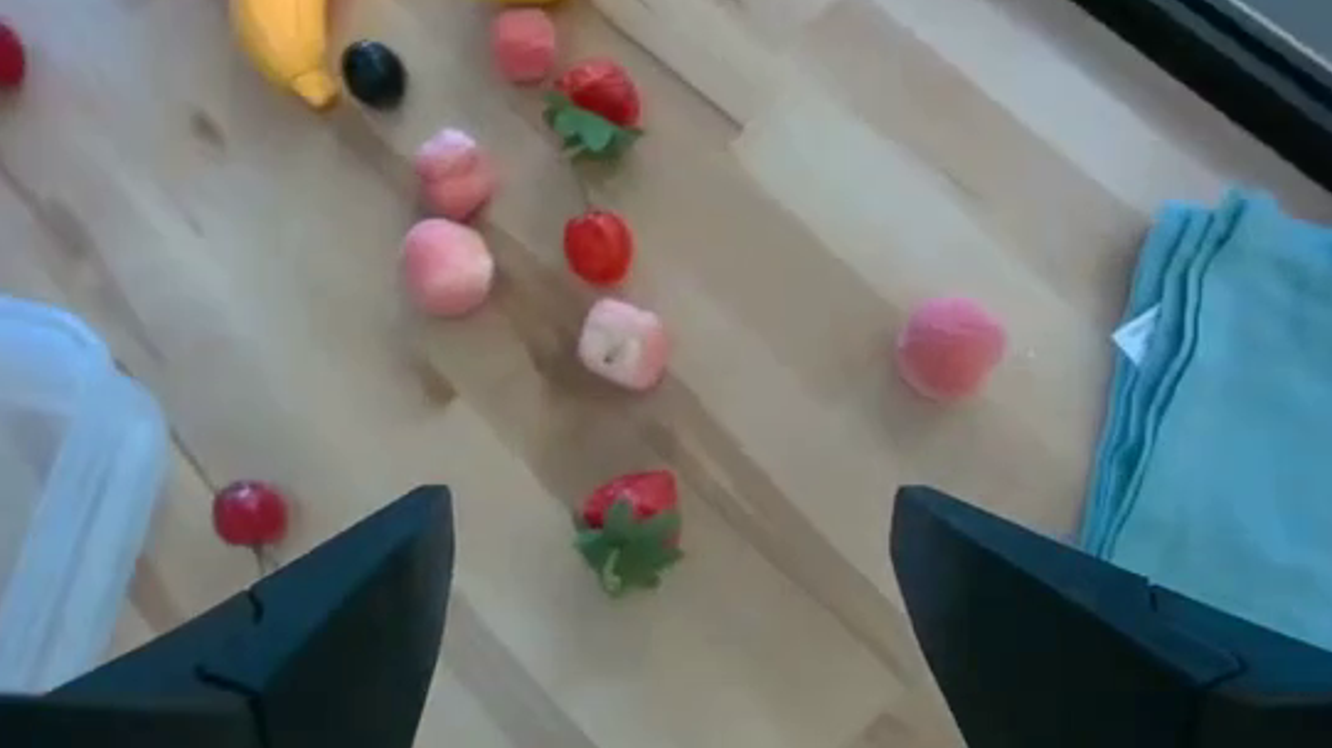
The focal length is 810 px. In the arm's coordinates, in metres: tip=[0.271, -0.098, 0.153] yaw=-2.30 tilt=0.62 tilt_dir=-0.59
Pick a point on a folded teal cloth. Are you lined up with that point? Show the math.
Folded teal cloth: at (1279, 412)
Spot straight below the gripper: (702, 562)
Gap right in the picture ≈ 0.186 m
Gap up in the picture ≈ 0.045 m
Picture right, in the arm's axes = (cos(yaw), sin(yaw)) = (cos(-2.30), sin(-2.30)) = (-0.666, -0.746)
Picture up, in the arm's axes = (-sin(yaw), cos(yaw)) = (0.746, -0.666)
Move = gap right × picture right + gap up × picture up = 0.186 × (-0.666, -0.746) + 0.045 × (0.746, -0.666) = (-0.090, -0.169) m
New position = tip + move = (0.271, -0.098) + (-0.090, -0.169) = (0.181, -0.267) m
Length of the move = √((-0.090)² + (-0.169)²) = 0.191 m
Lined up (within 0.02 m)? 0.191 ≥ 0.02, so no
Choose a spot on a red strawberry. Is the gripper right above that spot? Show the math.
Red strawberry: at (629, 527)
Spot straight below the gripper: (702, 562)
Gap right in the picture ≈ -0.022 m
Gap up in the picture ≈ 0.010 m
Picture right, in the arm's axes = (cos(yaw), sin(yaw)) = (cos(-2.30), sin(-2.30)) = (-0.666, -0.746)
Picture up, in the arm's axes = (-sin(yaw), cos(yaw)) = (0.746, -0.666)
Move = gap right × picture right + gap up × picture up = -0.022 × (-0.666, -0.746) + 0.010 × (0.746, -0.666) = (0.022, 0.010) m
New position = tip + move = (0.271, -0.098) + (0.022, 0.010) = (0.293, -0.088) m
Length of the move = √(0.022² + 0.010²) = 0.024 m
Lined up (within 0.02 m)? 0.024 ≥ 0.02, so no
